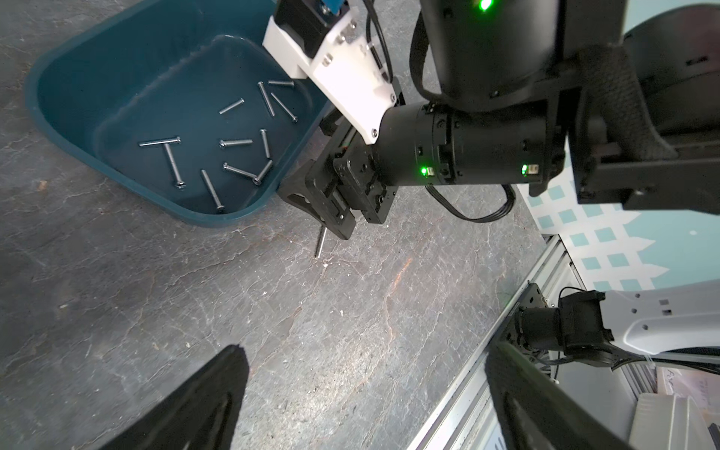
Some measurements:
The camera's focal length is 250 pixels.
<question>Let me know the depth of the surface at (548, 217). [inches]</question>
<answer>25.5 inches</answer>
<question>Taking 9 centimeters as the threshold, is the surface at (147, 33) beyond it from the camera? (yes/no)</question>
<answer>Yes</answer>
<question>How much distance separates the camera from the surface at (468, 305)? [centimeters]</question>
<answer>40.2 centimeters</answer>
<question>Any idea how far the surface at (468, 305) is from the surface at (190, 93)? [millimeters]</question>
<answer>456 millimeters</answer>
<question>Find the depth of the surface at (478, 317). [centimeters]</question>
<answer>40.7 centimeters</answer>
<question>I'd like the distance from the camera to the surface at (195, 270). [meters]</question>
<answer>0.230 meters</answer>
